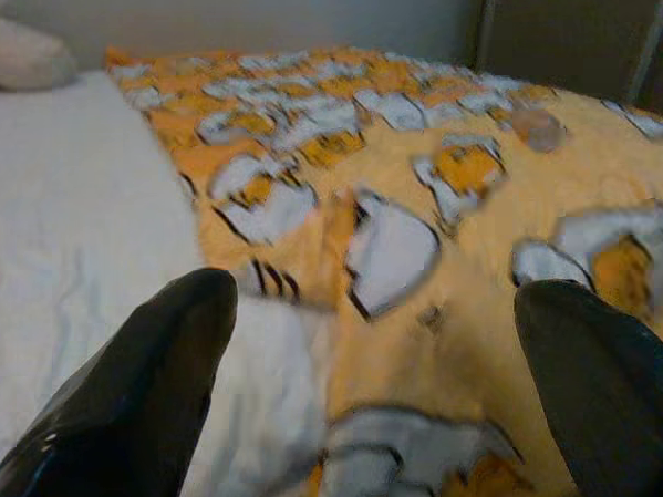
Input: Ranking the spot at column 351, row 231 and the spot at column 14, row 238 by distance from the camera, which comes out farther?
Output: The spot at column 14, row 238.
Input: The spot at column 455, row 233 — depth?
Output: 0.467 m.
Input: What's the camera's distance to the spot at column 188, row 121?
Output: 0.800 m.
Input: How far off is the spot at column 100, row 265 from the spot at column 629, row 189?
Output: 0.639 m.
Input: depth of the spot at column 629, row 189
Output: 0.580 m.
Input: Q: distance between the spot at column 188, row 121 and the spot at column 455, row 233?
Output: 0.548 m.
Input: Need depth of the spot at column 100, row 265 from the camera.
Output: 0.447 m.
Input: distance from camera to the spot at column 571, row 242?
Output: 0.496 m.
